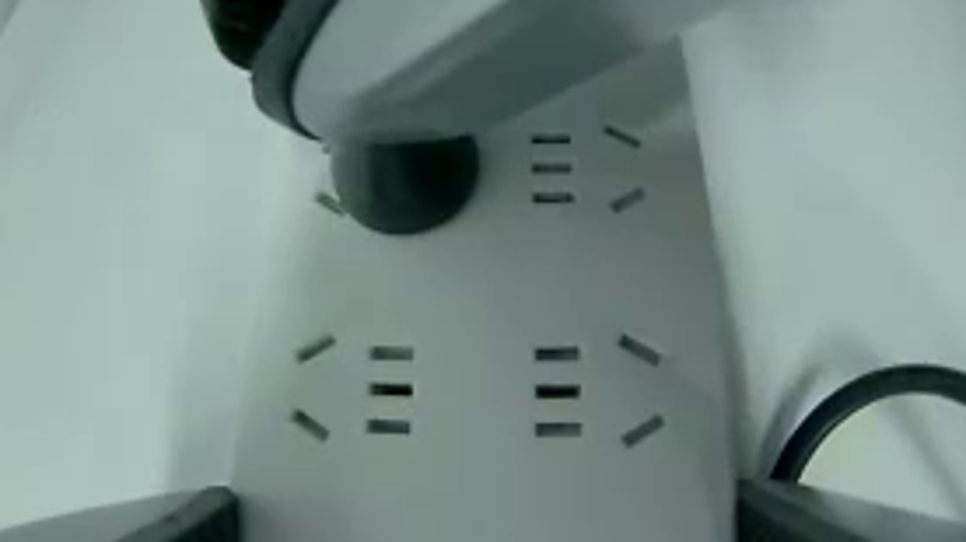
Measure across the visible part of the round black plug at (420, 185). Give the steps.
Actual span ≈ 2.9 cm
Opposite edges: (335, 181), (475, 189)
Apparent span = √((475 - 335)² + (189 - 181)²) = 140 px
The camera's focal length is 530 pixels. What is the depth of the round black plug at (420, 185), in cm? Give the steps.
Distance = focal length · actual span / apparent span = 530 · 2.9 / 140 = 11.0 cm
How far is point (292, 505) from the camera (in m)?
0.09
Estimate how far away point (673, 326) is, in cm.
9.9
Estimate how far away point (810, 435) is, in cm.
9.8
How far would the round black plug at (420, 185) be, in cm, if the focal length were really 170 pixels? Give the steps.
Distance = focal length · actual span / apparent span = 170 · 2.9 / 140 = 3.5 cm
